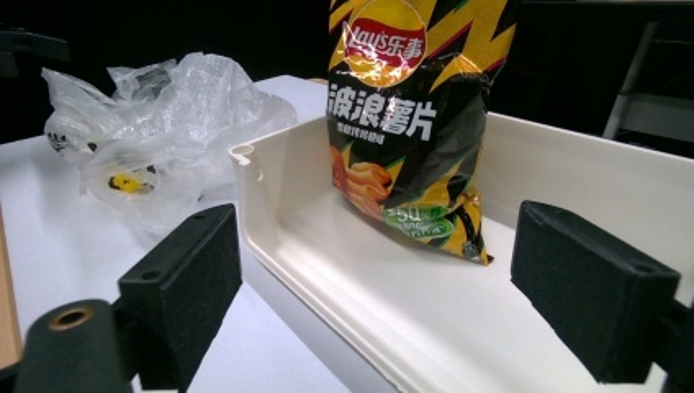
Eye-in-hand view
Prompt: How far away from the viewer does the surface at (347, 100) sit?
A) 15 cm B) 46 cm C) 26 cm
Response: C

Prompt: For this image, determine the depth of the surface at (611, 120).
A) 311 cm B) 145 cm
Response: B

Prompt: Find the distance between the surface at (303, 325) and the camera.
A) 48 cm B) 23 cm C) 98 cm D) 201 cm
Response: B

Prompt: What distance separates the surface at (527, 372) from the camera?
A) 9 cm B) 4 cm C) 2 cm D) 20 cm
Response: D

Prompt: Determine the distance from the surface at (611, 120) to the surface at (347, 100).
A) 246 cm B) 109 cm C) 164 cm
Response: C

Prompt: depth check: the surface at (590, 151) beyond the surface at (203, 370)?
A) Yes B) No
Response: A

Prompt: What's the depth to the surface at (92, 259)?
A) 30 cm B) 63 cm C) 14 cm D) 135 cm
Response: A

